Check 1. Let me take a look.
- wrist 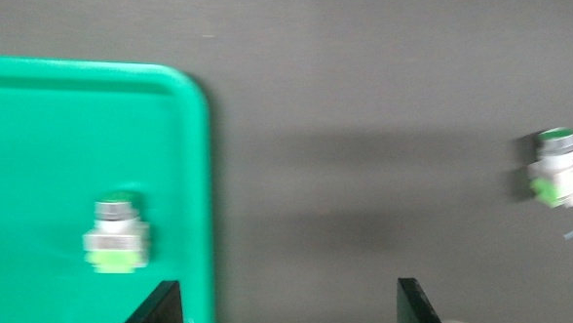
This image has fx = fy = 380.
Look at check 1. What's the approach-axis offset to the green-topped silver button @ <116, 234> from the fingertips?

13.7 centimeters or so.

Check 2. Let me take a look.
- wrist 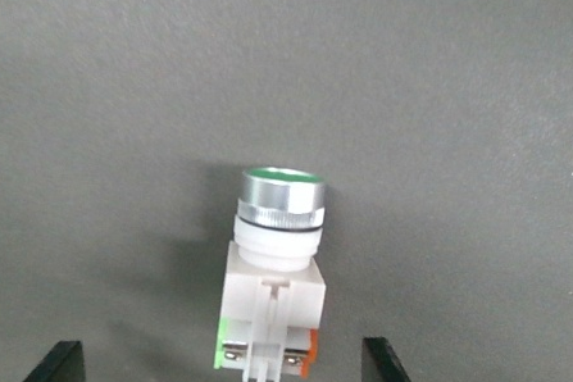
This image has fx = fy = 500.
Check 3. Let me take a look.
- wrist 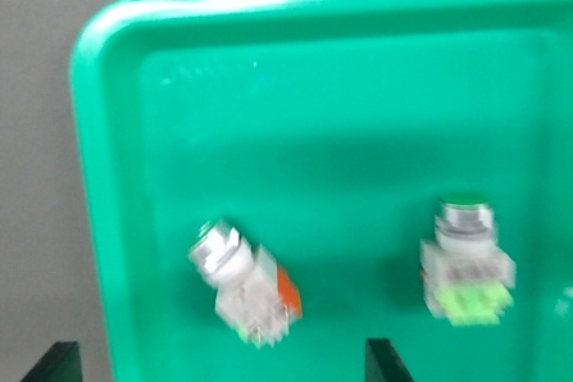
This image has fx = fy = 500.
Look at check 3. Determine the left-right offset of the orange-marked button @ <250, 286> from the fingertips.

0.7 centimeters to the right, approximately.

